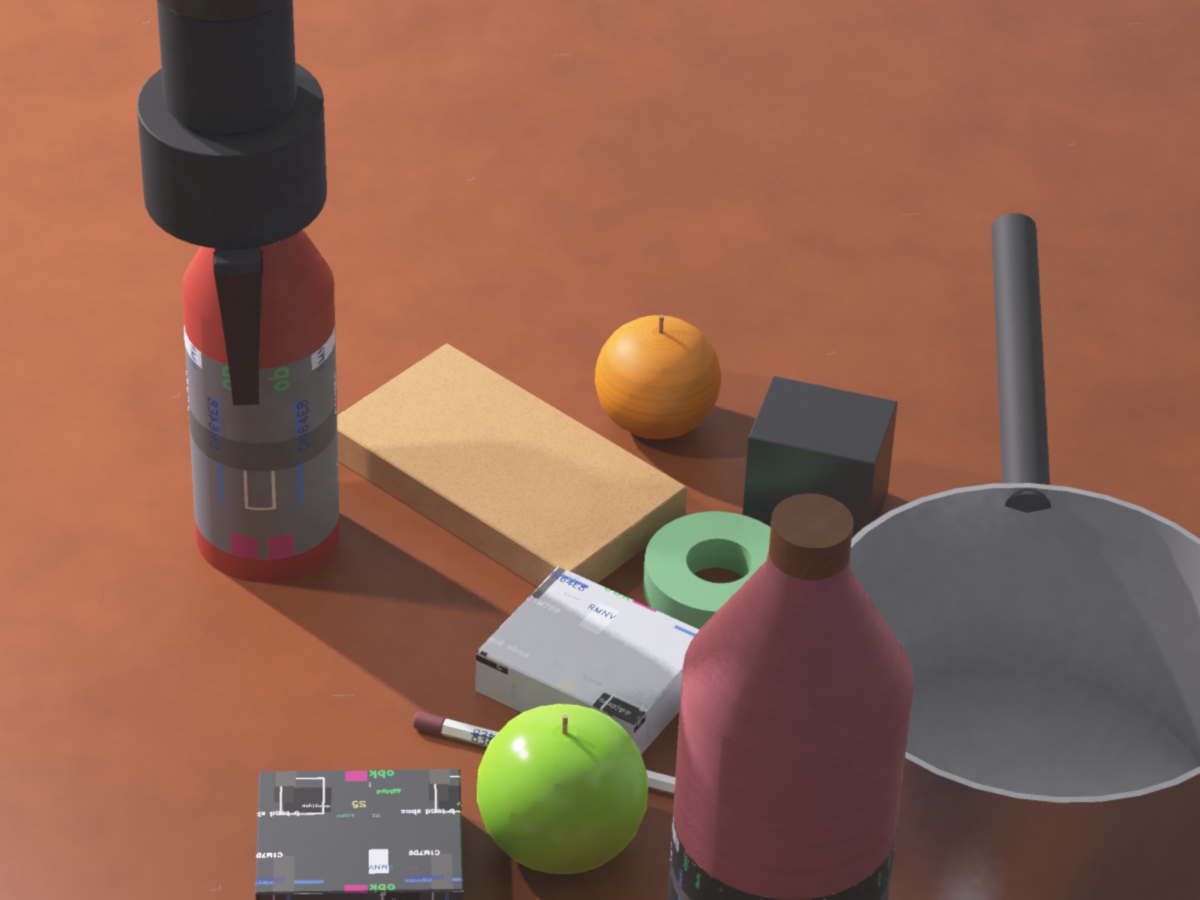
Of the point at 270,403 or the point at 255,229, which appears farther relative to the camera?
the point at 270,403

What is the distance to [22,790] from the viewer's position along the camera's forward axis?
1637mm

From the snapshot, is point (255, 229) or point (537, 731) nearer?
point (255, 229)

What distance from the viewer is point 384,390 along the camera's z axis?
1.826 m

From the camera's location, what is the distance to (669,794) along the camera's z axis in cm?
164.8

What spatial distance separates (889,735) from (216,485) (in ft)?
1.542

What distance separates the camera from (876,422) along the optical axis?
1759 mm

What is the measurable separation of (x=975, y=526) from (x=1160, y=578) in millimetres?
87

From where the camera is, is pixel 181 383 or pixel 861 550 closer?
pixel 861 550

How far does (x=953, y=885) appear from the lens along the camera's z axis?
154.0cm

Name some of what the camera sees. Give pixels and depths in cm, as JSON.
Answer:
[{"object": "box", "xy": [588, 656], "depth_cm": 167.6}, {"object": "block", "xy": [819, 449], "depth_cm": 174.2}]

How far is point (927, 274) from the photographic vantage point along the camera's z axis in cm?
194.7

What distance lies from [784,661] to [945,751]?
351mm

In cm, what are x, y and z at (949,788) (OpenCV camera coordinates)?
(14.5, 14.0, 150.4)

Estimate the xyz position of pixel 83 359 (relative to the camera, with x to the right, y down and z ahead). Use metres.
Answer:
(-0.266, -0.047, 1.871)

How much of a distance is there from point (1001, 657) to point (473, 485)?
0.891 ft

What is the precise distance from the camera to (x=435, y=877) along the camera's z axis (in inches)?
61.62

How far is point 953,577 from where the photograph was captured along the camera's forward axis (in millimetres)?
1670
